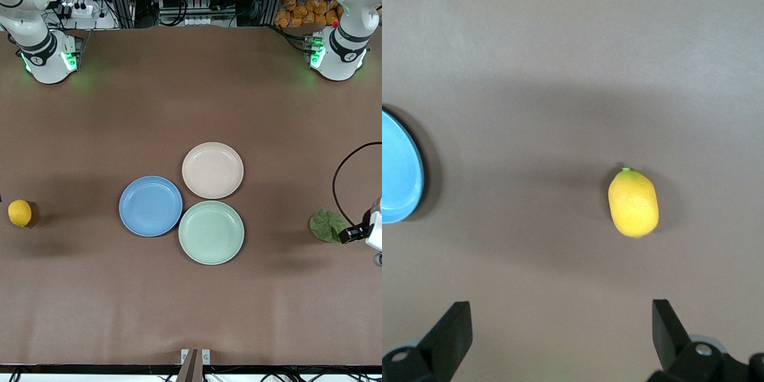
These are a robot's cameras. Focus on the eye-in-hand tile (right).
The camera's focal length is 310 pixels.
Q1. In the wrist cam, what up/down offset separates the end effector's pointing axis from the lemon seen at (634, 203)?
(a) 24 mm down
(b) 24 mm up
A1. (b) 24 mm up

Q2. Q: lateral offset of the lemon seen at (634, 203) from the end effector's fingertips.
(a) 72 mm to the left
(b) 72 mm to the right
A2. (b) 72 mm to the right

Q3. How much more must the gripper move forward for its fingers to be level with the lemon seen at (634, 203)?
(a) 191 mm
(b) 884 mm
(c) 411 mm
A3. (a) 191 mm

